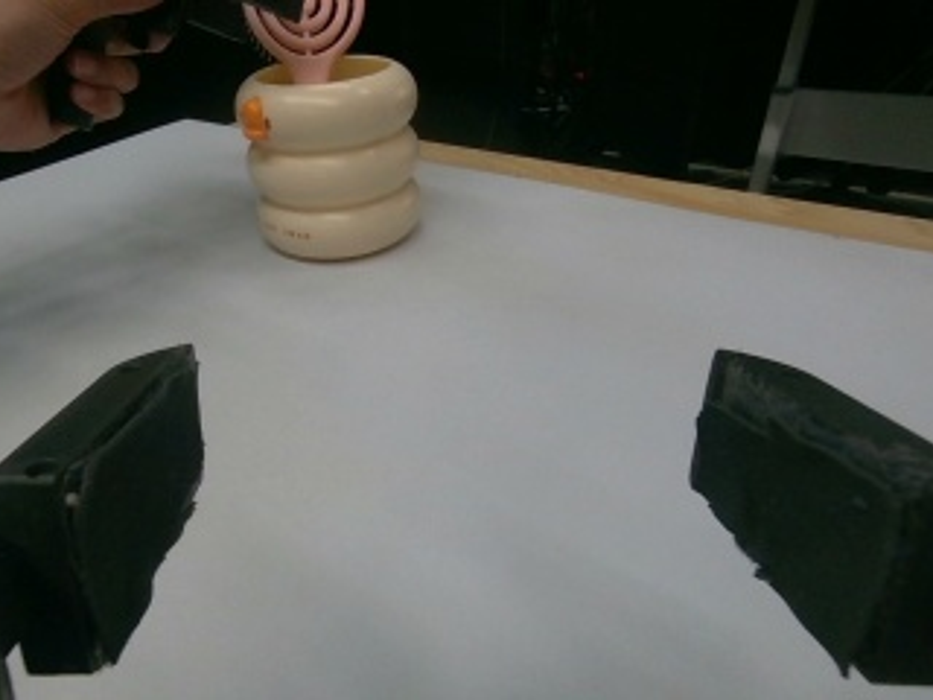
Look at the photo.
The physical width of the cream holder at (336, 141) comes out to 10 cm.
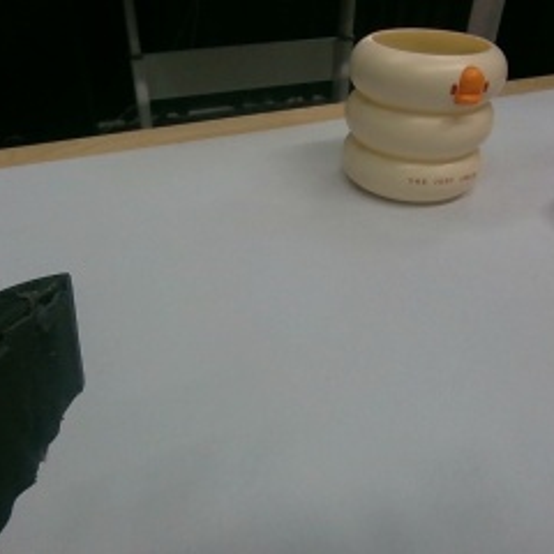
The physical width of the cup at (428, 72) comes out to 10 cm.
